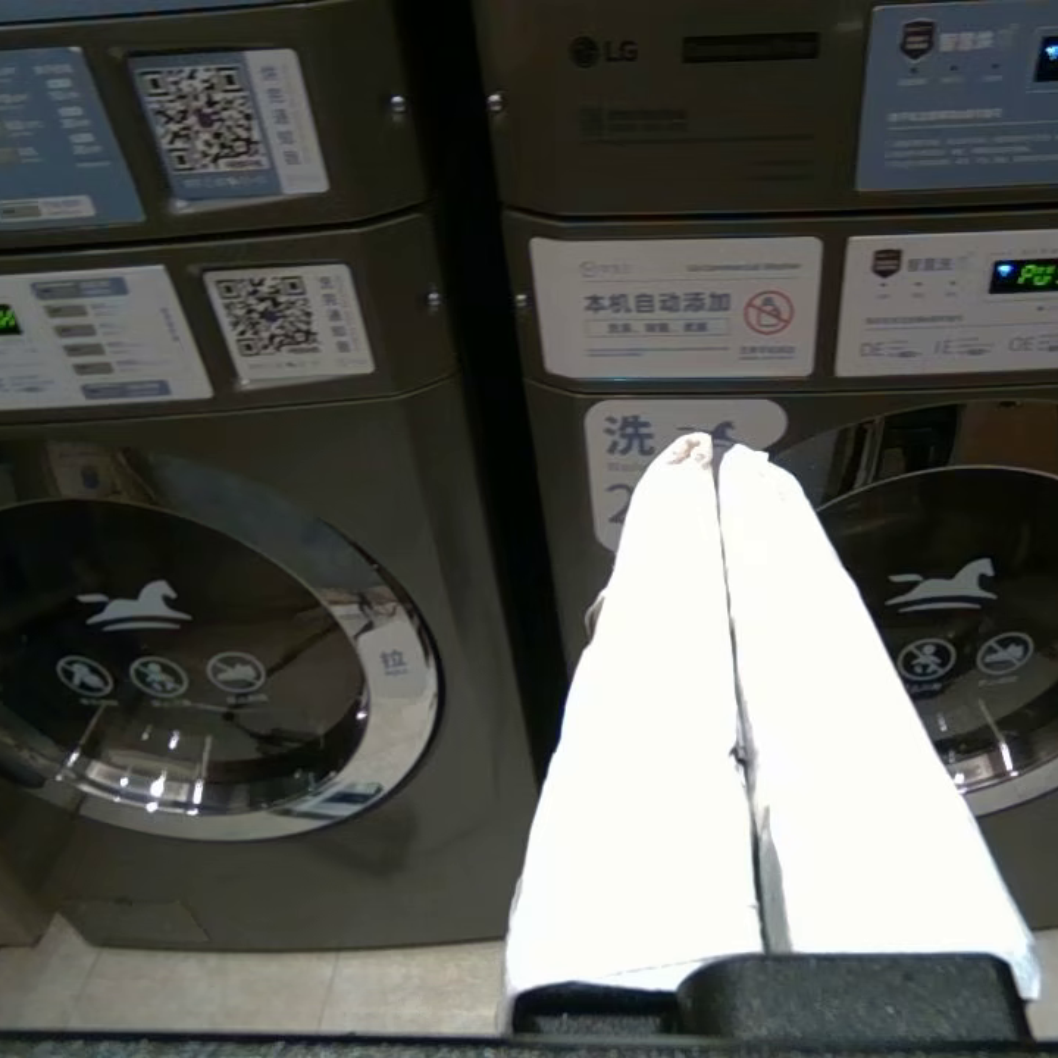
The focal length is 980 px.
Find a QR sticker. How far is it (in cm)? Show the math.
Pixel: (197, 100)
Opposite edges: (155, 133), (253, 106)
Size in pixels = sqrt((253 - 155)^2 + (133 - 106)^2) = 102 px
Real size: about 6.3 cm
Distance from the camera = focal length * real size / size in pixels = 980 * 6.3 / 102 = 60.5 cm
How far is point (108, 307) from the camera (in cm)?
65.6
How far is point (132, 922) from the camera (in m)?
1.257
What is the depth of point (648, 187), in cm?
60.4
